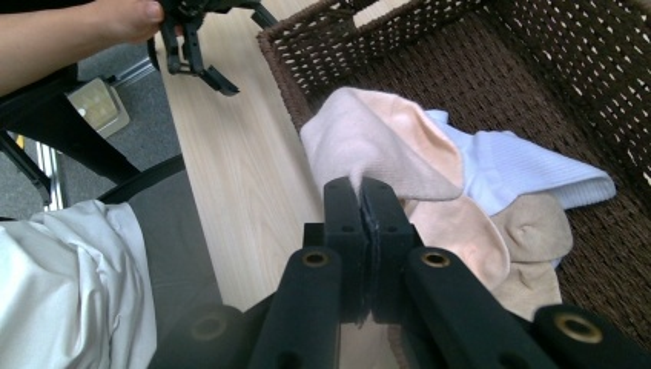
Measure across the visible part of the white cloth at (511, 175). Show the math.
Real size ~ 7.3 cm
Opposite edges: (496, 212), (526, 140)
Size in pixels = sqrt((526 - 496)**2 + (212 - 140)**2) = 78 px
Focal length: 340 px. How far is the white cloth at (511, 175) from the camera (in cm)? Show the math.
Distance from the camera = focal length * real size / size in pixels = 340 * 7.3 / 78 = 31.8 cm
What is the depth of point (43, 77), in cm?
42.0
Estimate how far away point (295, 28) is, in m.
0.31
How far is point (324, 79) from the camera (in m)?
0.38
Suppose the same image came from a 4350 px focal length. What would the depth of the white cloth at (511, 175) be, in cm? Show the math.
Distance from the camera = focal length * real size / size in pixels = 4350 * 7.3 / 78 = 407.1 cm
